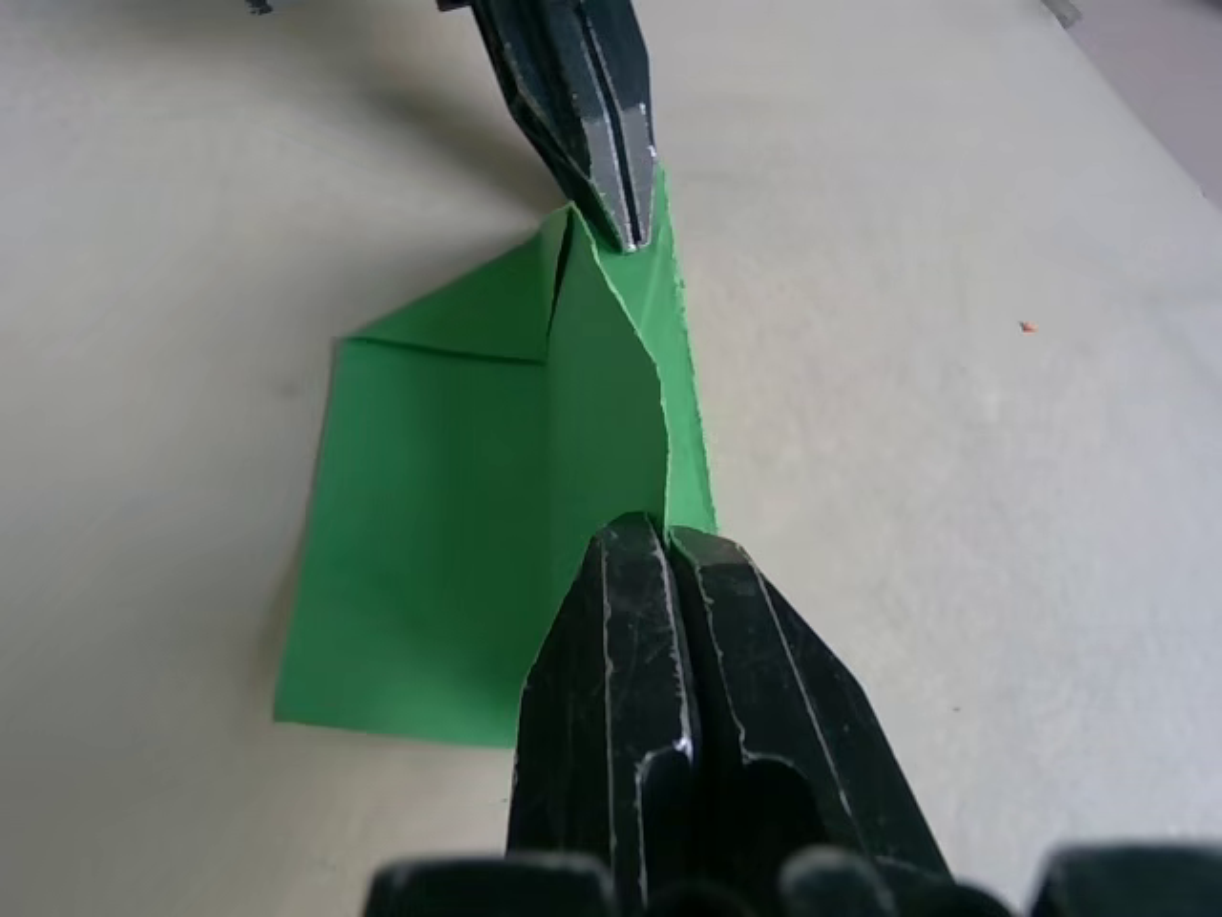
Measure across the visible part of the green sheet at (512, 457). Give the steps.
Actual size ≈ 7.3 cm
Opposite edges: (326, 424), (709, 492)
Size in the image = sqrt((709 - 326)^2 + (492 - 424)^2) = 389 px
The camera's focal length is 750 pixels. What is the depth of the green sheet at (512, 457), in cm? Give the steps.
Depth = focal length * actual size / size in the image = 750 * 7.3 / 389 = 14.1 cm
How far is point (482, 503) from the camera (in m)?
0.136
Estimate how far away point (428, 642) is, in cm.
12.0
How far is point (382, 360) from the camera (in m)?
0.148
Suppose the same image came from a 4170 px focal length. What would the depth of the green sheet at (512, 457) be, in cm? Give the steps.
Depth = focal length * actual size / size in the image = 4170 * 7.3 / 389 = 78.3 cm
